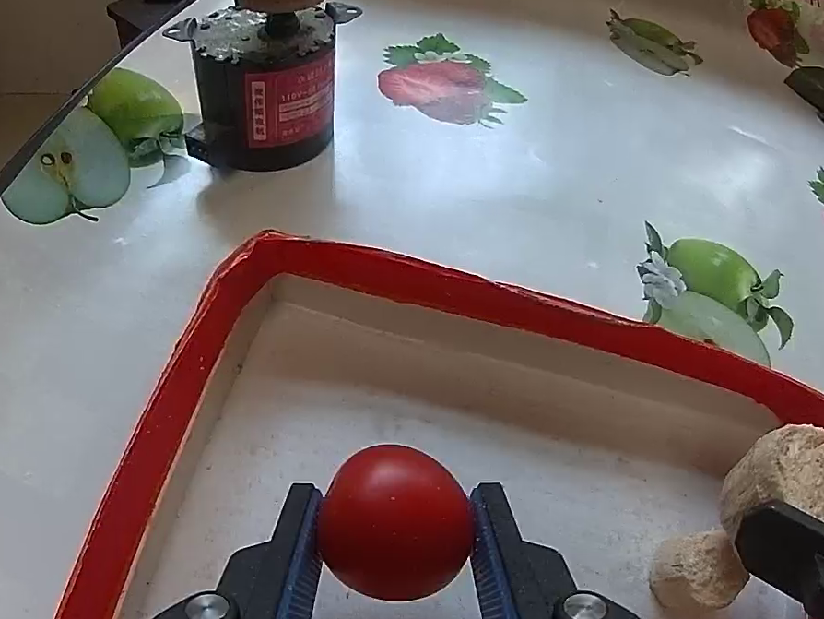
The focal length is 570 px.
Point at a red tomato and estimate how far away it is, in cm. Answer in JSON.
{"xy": [395, 521], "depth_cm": 10.1}
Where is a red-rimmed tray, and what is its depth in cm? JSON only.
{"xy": [165, 413], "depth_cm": 13.3}
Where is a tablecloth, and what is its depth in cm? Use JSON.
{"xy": [561, 164], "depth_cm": 23.9}
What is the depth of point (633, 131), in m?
0.263
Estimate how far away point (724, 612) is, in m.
0.138
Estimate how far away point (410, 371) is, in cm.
17.2
